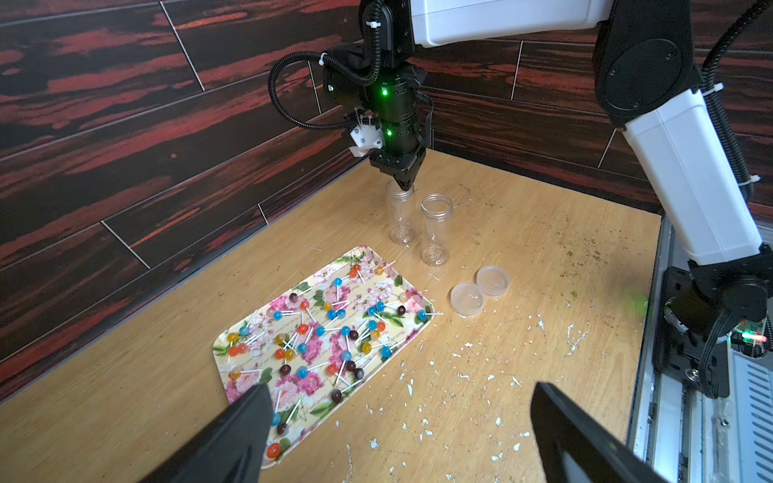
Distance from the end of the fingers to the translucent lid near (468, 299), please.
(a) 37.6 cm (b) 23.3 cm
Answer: a
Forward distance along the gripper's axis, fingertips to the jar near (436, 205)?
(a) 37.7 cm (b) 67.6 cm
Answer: a
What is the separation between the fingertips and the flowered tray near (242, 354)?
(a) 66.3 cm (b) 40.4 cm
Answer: b
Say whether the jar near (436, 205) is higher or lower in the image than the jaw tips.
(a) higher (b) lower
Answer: a
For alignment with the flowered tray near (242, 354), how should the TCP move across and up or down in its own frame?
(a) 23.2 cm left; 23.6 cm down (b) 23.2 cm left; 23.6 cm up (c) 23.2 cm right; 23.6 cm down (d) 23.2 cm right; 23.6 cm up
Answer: a
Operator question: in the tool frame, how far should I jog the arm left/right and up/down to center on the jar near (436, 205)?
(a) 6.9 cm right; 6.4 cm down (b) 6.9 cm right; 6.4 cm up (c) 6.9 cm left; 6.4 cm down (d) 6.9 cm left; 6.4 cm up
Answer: a
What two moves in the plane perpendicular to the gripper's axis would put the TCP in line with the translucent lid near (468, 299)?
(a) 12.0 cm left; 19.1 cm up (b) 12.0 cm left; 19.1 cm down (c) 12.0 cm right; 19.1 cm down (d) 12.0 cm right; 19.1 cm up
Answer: c
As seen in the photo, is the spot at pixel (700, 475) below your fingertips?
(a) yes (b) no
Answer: a
